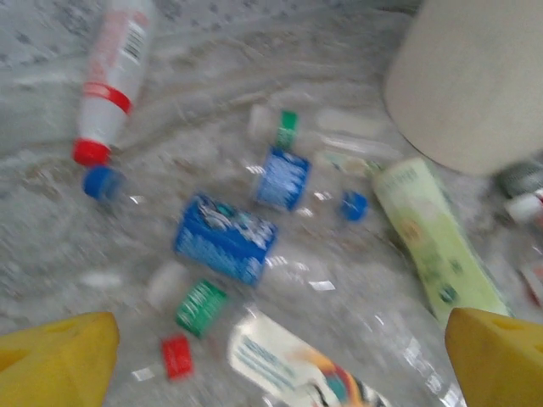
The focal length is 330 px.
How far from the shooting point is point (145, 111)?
376 mm

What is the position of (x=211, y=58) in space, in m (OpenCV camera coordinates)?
(-0.084, -0.190, 0.434)

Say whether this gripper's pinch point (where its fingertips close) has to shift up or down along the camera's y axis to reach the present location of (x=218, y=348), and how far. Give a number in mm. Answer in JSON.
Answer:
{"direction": "down", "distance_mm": 89}

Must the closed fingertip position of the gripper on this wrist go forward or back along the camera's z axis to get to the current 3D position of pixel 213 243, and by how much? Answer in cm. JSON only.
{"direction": "forward", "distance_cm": 17.4}

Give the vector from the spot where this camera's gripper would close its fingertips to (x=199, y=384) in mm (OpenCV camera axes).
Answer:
(-63, 112, 176)

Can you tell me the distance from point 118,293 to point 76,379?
233 mm

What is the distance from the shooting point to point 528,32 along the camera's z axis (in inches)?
10.71

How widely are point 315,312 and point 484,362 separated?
0.246m

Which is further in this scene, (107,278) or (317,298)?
(317,298)

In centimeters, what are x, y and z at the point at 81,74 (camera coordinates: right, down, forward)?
(-22.6, -15.1, 38.2)

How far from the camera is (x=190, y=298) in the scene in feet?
0.845

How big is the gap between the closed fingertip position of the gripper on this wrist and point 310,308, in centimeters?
23.3

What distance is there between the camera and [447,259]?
0.305m

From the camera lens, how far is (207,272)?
31.0 cm

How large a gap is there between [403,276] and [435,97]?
20.2 cm

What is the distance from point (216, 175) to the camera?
35.7 cm

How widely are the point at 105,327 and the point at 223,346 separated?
0.713 feet

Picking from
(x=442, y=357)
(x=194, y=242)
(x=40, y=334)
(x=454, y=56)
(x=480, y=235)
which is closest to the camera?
(x=40, y=334)

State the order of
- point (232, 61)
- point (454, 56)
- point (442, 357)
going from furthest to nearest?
point (232, 61), point (454, 56), point (442, 357)

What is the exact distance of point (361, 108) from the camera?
17.57 inches

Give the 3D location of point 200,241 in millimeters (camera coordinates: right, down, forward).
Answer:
(-60, 30, 268)

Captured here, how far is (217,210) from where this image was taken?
27.7cm

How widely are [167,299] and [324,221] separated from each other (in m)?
0.178

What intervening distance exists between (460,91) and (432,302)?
0.712ft

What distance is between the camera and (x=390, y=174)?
34.1cm

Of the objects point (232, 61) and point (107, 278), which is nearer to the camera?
point (107, 278)
